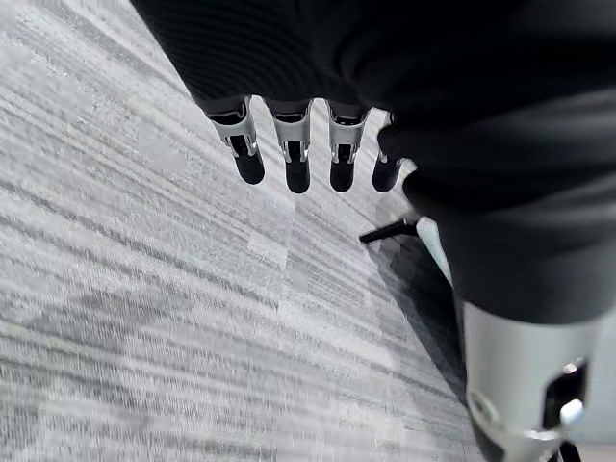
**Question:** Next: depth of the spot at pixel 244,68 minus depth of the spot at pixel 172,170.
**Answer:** -31.6 cm.

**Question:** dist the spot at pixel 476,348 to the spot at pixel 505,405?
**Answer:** 1.7 cm.

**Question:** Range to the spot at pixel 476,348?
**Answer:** 7.6 cm.

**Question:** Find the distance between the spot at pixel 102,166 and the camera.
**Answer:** 33.8 cm.

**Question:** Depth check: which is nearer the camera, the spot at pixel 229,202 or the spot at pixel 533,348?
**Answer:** The spot at pixel 533,348.

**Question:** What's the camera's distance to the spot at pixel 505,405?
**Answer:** 7.7 cm.

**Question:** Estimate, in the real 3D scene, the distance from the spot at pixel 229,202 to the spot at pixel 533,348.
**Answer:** 42.4 cm.

